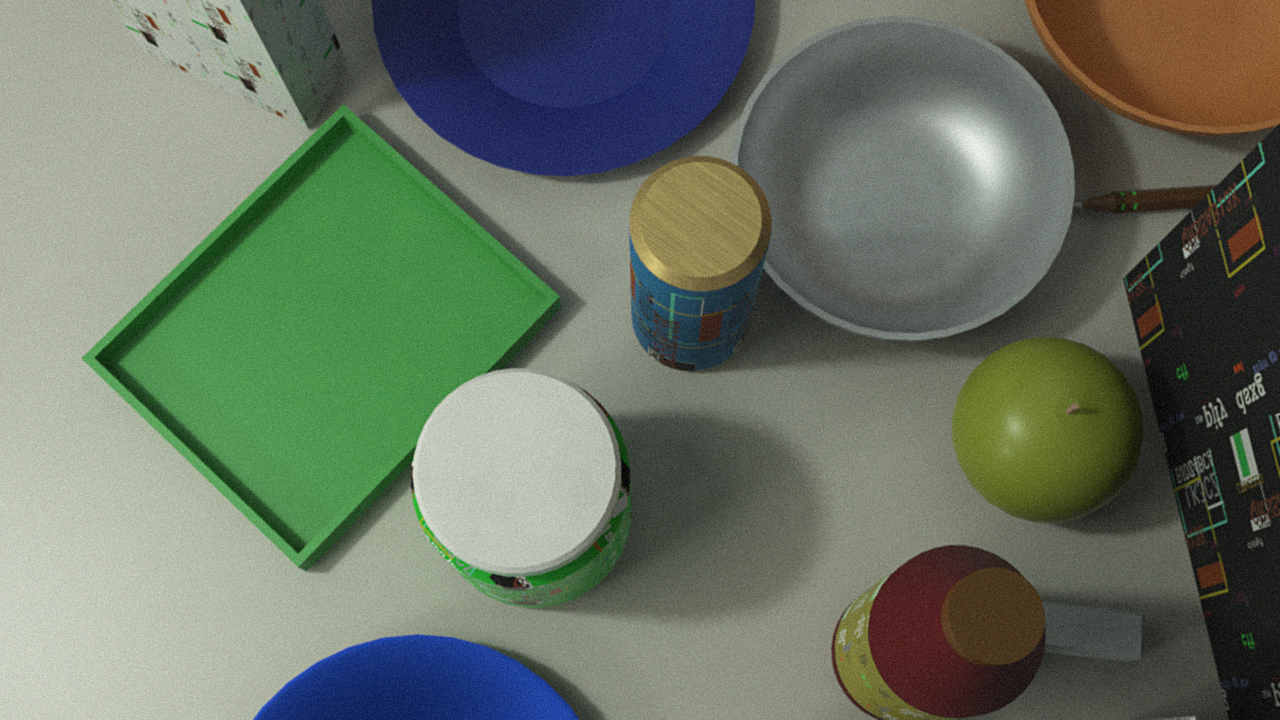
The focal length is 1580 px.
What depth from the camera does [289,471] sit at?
69.2 centimetres

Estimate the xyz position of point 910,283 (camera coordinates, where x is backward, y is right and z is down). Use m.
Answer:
(-0.711, 0.122, -0.035)

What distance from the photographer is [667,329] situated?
0.64 meters

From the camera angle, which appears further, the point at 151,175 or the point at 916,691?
the point at 151,175

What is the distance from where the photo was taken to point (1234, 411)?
61.4 cm

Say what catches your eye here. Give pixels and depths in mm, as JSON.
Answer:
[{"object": "block", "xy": [1093, 632], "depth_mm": 653}, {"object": "can", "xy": [696, 260], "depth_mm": 578}]

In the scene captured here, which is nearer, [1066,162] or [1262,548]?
[1262,548]

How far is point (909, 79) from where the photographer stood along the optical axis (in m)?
0.72

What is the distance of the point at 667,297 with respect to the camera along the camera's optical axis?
0.60m

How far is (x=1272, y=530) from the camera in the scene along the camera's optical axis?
59.5 centimetres

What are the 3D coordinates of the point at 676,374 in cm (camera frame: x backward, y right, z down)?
(-70.6, 1.6, 0.6)

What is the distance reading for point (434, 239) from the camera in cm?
71.8

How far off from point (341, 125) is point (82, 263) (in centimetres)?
13.3

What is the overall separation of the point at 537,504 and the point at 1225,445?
276 mm

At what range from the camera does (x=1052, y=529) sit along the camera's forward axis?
688 millimetres

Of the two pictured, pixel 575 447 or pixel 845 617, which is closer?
pixel 575 447

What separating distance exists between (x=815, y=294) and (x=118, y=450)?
316 millimetres

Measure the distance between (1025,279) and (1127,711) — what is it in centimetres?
18.9
